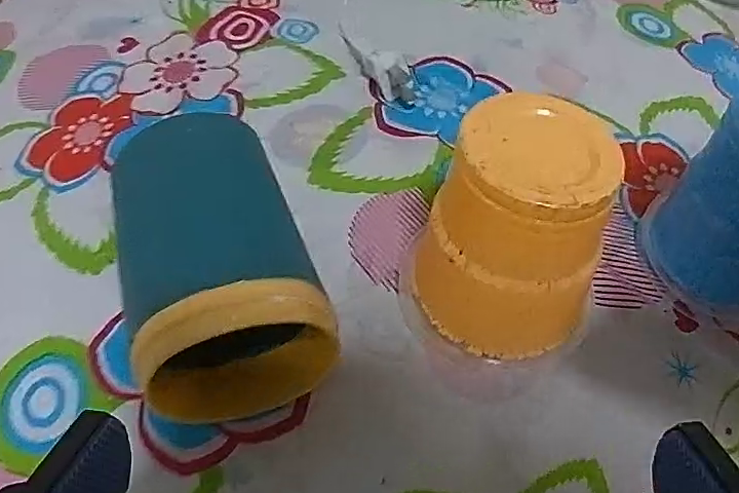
Prompt: Longest side of the orange cup at 508,254 — how long (cm)? Leave out the unit.
Response: 9.2

Prompt: I need the width of the orange cup at 508,254. Report lengths in cm. Leave out the unit.
Response: 5.6

